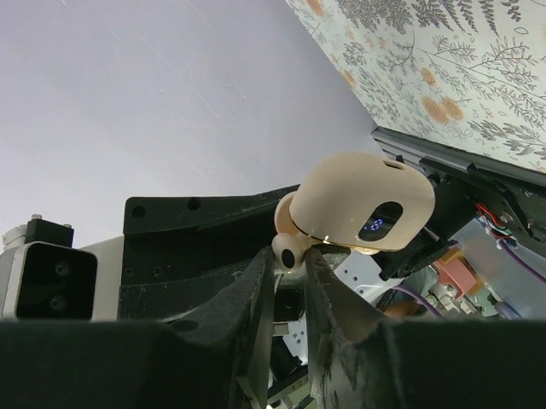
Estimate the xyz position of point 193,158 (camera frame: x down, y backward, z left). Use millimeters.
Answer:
(-91, -737, 156)

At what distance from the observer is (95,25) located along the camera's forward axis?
65.0 centimetres

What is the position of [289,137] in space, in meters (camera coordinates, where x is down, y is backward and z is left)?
(-0.134, -0.743, -0.034)

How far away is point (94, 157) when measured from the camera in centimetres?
71.9

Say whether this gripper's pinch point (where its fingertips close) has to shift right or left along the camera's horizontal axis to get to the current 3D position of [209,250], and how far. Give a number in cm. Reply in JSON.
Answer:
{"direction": "left", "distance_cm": 4.4}

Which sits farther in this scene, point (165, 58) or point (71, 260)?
point (165, 58)

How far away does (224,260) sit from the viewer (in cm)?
21.7

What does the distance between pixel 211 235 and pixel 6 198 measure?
0.70m

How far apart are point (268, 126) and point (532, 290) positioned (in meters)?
0.54

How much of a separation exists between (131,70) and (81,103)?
111 millimetres

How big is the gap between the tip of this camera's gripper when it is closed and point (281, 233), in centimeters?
0.9

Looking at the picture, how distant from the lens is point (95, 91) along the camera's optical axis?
0.68 m

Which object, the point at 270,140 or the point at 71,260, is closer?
the point at 71,260

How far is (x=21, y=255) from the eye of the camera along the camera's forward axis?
190mm

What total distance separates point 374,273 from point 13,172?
68.3 centimetres

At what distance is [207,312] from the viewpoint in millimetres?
83

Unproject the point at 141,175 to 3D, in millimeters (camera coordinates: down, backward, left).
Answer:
(-58, -738, 258)

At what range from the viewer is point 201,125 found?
0.72m

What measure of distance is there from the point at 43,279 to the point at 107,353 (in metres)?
0.20

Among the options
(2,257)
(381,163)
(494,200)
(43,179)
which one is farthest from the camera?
(43,179)

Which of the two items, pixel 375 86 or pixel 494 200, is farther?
pixel 375 86

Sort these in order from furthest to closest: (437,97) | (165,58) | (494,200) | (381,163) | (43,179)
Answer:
(43,179)
(165,58)
(494,200)
(437,97)
(381,163)

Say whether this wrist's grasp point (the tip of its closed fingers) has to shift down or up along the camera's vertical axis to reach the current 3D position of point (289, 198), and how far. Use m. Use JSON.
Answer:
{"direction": "up", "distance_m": 0.023}

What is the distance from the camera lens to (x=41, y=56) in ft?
2.16

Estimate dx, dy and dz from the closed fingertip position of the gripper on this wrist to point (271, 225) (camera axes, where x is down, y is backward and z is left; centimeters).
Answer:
(-0.9, -4.7, 0.7)

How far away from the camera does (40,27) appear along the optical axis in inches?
25.33

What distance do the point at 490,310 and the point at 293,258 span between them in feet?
3.18
